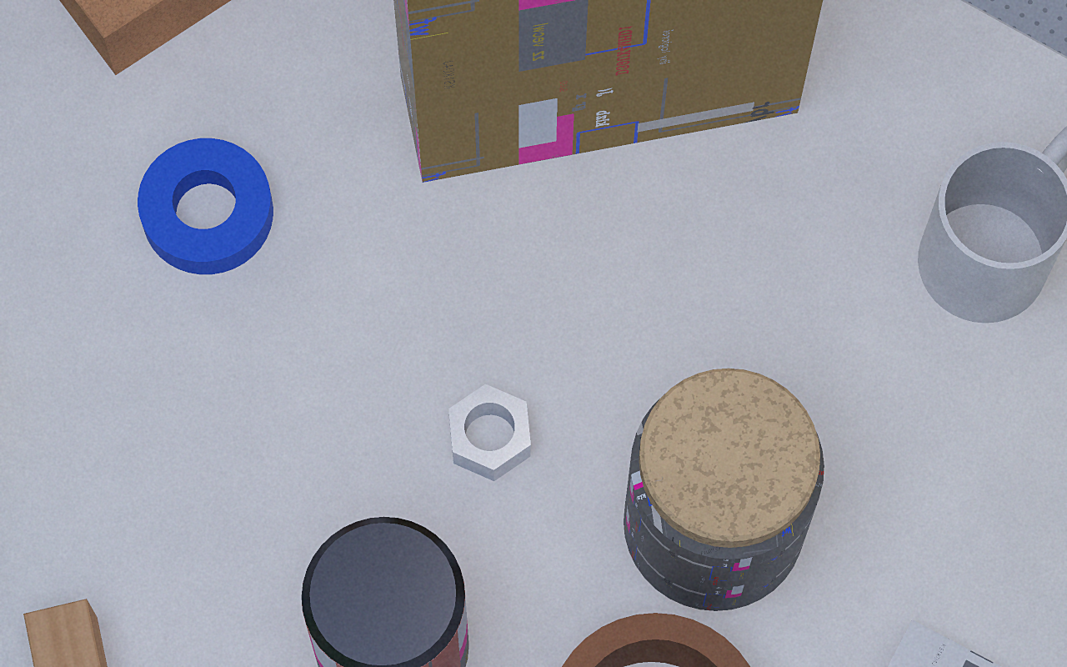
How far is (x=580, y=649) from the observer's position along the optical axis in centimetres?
140.0

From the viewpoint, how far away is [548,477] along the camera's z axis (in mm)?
1477

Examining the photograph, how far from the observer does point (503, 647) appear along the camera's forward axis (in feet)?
4.754

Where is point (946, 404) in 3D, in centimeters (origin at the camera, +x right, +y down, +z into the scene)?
(20.6, 3.6, 149.0)

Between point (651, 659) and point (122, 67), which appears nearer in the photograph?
point (651, 659)

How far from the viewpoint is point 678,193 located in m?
1.526

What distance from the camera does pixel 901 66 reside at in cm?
155.0

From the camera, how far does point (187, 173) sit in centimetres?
150.8

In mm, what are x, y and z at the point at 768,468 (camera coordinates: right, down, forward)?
(106, 61, 1348)

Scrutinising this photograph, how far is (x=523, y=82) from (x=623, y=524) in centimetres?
22.1

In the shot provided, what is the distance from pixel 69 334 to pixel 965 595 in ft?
1.523

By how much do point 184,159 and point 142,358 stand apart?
10.4 cm

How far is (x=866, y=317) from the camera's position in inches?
59.25

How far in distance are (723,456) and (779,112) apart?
0.831ft

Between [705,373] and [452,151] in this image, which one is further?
[452,151]

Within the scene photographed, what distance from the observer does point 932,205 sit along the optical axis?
5.002 ft
